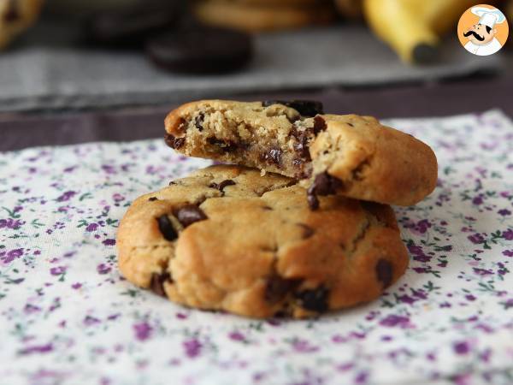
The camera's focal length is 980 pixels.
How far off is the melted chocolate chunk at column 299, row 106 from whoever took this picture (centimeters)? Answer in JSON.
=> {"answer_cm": 31}
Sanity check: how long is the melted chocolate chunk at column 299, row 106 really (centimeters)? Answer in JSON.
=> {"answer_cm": 2}
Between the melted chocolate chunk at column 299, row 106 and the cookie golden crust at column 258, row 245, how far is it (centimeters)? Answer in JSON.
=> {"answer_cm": 6}
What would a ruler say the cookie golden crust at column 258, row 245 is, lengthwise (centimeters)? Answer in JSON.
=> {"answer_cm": 8}
